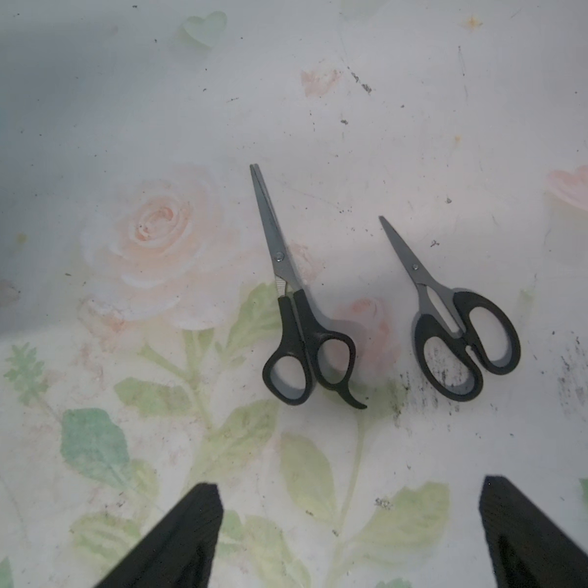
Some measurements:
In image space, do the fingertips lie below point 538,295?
Yes.
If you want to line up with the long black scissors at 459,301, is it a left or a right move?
Should be right.
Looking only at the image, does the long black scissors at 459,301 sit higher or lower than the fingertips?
The long black scissors at 459,301 is higher in the image.
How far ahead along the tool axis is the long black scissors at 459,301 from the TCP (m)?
Approximately 0.118 m.
